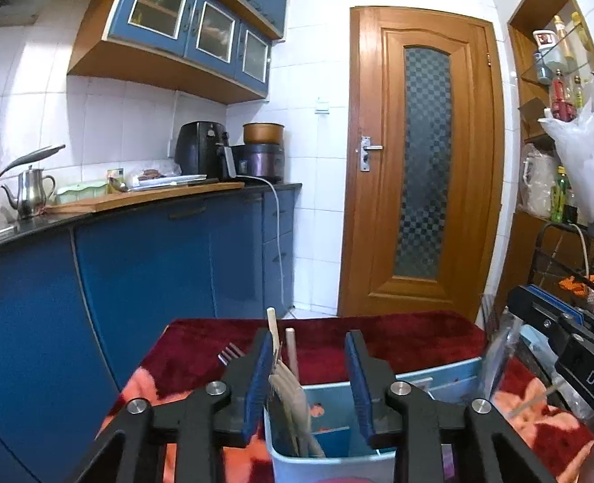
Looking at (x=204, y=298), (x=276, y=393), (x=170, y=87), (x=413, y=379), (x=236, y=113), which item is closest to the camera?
(x=276, y=393)

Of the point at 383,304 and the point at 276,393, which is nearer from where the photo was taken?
the point at 276,393

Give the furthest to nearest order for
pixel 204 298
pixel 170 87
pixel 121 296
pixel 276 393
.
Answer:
pixel 170 87, pixel 204 298, pixel 121 296, pixel 276 393

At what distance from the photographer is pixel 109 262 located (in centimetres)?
51.2

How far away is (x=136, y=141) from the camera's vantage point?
3.318ft

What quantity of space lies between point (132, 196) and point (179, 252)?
0.262 m

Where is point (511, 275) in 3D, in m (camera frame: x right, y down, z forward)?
(1.030, 0.137, 0.997)

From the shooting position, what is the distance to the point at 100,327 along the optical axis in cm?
48.3

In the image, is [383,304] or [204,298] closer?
[204,298]

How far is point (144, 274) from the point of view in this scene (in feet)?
2.031

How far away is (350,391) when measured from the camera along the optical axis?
6.52 inches

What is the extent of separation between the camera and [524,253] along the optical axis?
0.897 m

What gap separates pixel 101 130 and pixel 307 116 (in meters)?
1.075

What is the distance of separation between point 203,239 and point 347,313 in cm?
100.3

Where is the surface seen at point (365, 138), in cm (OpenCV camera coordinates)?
(33.7, -52.7, 127.1)

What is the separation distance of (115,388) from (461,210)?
161.1 centimetres

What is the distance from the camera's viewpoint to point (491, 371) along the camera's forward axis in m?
0.158

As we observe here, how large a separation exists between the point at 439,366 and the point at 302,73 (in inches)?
62.76

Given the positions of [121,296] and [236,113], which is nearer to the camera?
[121,296]

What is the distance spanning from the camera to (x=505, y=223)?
1135 millimetres

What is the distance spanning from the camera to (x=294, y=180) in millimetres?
1552

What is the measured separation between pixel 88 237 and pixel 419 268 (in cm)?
144.1

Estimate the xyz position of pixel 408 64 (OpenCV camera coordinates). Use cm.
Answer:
(56.5, -95.5, 112.3)
